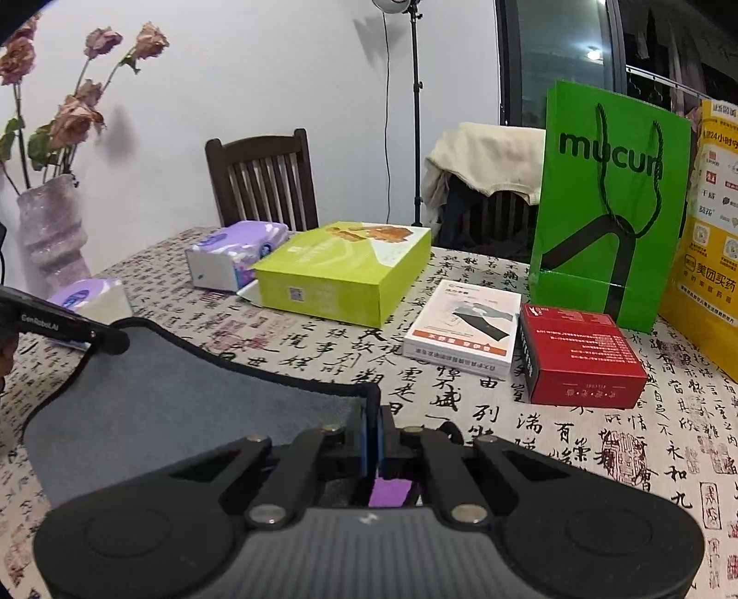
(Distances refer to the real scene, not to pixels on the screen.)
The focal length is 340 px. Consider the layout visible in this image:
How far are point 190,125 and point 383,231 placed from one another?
0.683 metres

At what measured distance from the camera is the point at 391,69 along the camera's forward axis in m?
1.273

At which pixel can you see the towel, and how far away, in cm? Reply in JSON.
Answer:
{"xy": [185, 406], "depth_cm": 19.4}

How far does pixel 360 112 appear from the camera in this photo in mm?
1328

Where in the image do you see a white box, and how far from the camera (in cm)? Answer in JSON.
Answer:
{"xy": [466, 327], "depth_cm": 30.8}

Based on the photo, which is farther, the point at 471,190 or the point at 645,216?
the point at 471,190

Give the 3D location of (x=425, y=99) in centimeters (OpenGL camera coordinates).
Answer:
(26.0, 111.7, -136.0)

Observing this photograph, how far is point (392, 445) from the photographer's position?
96mm

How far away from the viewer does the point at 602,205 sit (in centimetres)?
28.6

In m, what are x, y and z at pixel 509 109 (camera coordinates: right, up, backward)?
(0.708, 1.141, -1.381)

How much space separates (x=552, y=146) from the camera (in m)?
0.285

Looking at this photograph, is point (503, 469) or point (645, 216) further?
point (645, 216)

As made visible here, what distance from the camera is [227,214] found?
2.857 feet

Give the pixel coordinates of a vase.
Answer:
(51, 231)

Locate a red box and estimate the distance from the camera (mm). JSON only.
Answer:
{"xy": [581, 355], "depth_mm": 245}

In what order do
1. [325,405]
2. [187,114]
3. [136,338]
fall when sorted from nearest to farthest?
[325,405]
[136,338]
[187,114]

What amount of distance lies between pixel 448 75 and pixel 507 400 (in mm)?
1701

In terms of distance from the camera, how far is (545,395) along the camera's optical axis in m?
0.243

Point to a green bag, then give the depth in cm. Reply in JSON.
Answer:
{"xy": [609, 203], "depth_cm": 28.0}

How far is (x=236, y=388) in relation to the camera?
0.199 m

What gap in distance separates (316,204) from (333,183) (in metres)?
0.138

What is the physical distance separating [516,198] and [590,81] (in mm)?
1030
